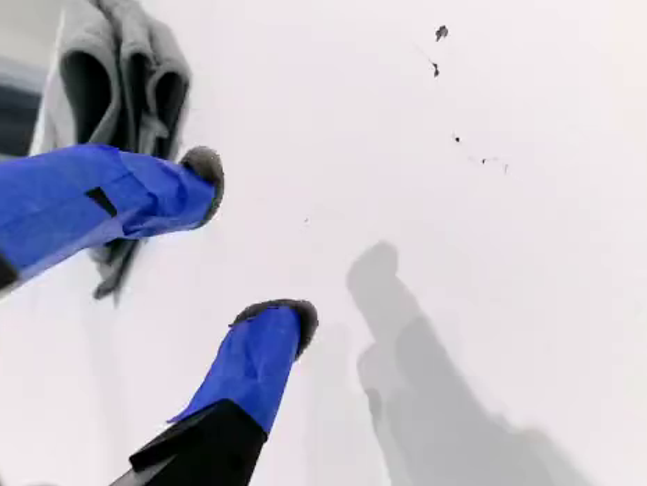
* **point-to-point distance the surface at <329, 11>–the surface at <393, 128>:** 41 millimetres
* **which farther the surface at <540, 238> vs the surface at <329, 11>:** the surface at <329, 11>
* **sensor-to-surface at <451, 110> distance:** 103 millimetres
